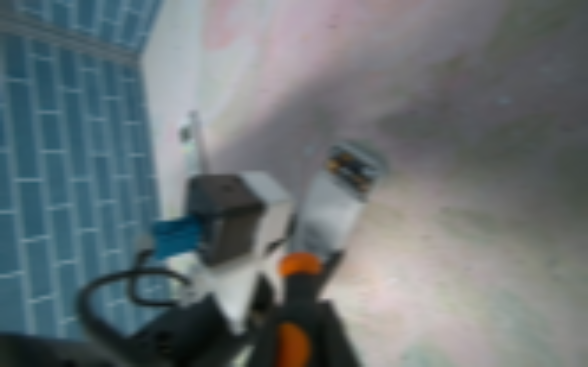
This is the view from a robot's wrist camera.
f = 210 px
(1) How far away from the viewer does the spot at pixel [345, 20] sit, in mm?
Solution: 183 mm
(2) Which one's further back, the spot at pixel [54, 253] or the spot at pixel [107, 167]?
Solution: The spot at pixel [107, 167]
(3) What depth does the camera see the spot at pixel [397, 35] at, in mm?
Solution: 157 mm
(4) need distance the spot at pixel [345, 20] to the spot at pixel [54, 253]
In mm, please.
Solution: 733 mm
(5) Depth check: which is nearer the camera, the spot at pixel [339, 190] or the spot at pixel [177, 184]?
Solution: The spot at pixel [339, 190]
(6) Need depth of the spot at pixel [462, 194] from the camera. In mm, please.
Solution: 139 mm
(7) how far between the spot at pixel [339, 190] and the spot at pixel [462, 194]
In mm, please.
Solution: 86 mm
